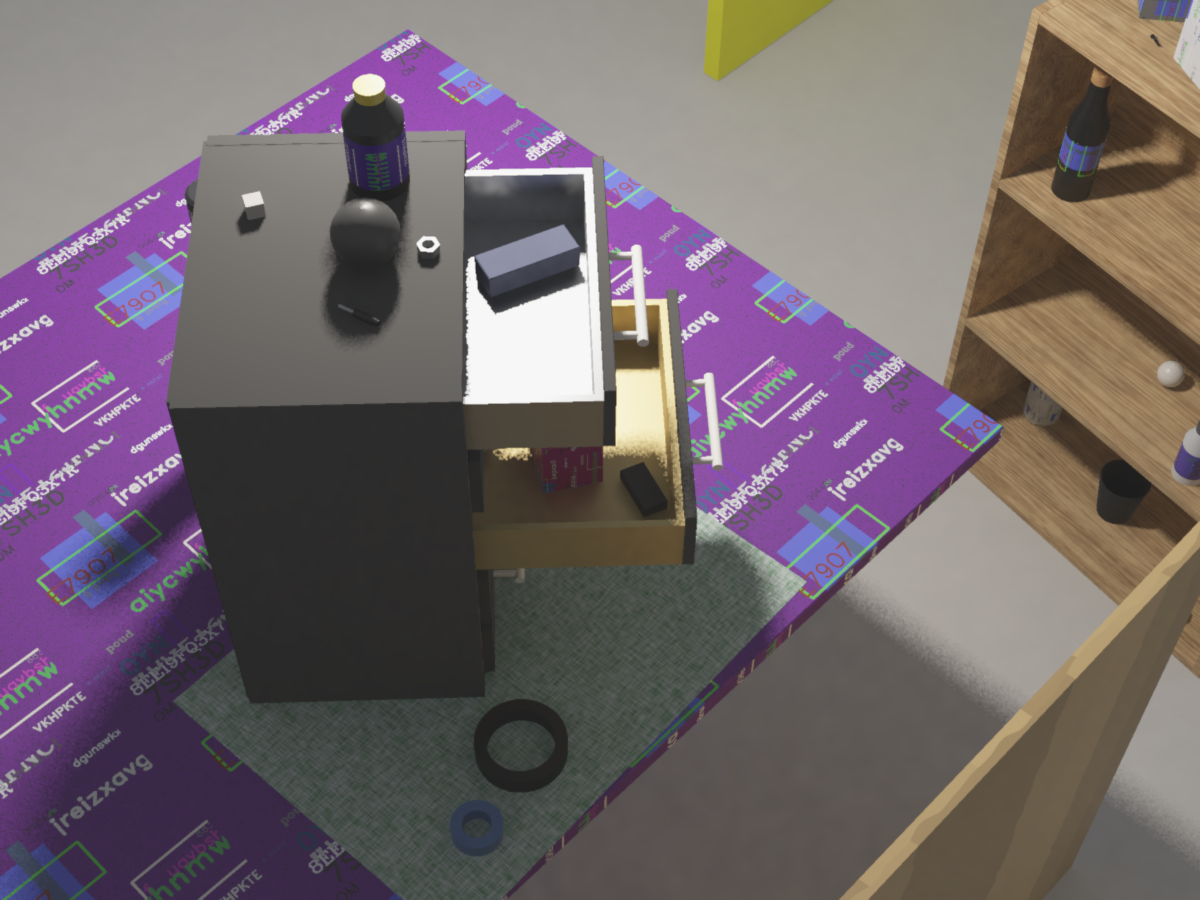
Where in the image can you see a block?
[643,489]

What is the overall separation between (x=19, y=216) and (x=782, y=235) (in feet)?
5.023

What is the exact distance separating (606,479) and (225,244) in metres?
0.478

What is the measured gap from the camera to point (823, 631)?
3082 mm

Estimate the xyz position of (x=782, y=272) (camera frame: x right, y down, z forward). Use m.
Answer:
(0.359, -0.349, 3.602)

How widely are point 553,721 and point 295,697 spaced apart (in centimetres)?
29.0

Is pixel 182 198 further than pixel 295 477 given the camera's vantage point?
Yes

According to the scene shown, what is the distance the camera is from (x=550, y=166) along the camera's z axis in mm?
2592

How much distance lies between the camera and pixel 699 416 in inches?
90.89

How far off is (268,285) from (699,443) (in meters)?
0.714

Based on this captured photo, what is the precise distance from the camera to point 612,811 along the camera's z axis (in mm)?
2871

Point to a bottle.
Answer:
[375, 141]

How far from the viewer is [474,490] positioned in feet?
5.874

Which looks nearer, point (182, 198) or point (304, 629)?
point (304, 629)

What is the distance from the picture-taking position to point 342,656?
1.975 m

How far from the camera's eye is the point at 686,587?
2146 millimetres

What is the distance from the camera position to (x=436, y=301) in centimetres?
172.7

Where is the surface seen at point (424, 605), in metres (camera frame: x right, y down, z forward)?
(-0.182, 0.161, 1.904)

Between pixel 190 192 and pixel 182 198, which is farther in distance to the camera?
pixel 182 198
